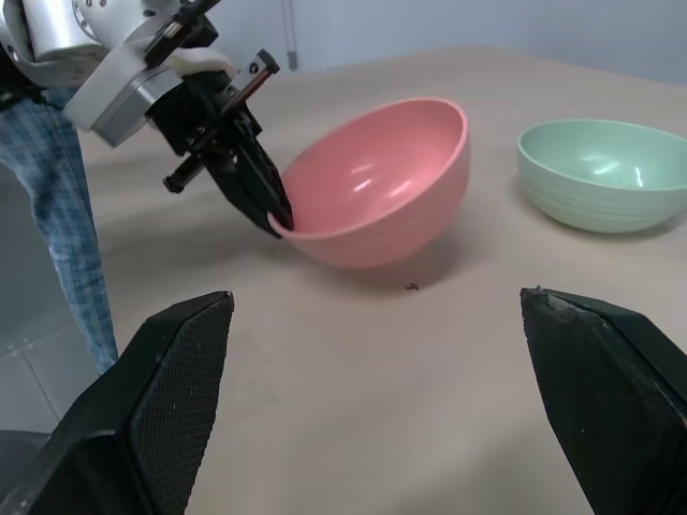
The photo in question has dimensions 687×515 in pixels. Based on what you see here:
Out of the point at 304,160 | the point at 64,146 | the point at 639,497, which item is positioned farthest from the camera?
the point at 64,146

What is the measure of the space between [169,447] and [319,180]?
0.260 m

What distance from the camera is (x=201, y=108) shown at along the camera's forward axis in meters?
0.235

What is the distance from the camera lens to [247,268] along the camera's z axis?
0.303 m

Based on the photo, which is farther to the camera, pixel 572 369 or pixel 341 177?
pixel 341 177

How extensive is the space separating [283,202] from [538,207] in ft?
0.664

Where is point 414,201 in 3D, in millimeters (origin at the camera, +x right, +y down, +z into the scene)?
(39, -28, 215)

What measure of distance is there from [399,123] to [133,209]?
246 millimetres

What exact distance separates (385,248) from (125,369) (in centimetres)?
18.3

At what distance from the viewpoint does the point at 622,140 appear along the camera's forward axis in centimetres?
35.8

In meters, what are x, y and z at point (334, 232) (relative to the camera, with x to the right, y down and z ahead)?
(-0.002, -0.013, 0.227)

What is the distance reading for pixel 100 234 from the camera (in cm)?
34.9

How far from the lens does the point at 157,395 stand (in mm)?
63

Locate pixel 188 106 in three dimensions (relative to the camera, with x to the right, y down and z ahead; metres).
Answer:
(-0.083, -0.083, 0.232)

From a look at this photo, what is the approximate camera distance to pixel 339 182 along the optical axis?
31.6cm

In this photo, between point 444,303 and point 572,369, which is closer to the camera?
point 572,369

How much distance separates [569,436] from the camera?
3.11 inches

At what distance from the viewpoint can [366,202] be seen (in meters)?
0.313

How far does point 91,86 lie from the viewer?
0.203 meters

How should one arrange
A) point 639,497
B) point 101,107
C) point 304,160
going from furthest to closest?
point 304,160
point 101,107
point 639,497

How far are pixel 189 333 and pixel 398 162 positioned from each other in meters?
0.259

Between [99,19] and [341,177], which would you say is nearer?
[99,19]

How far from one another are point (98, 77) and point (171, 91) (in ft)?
0.111
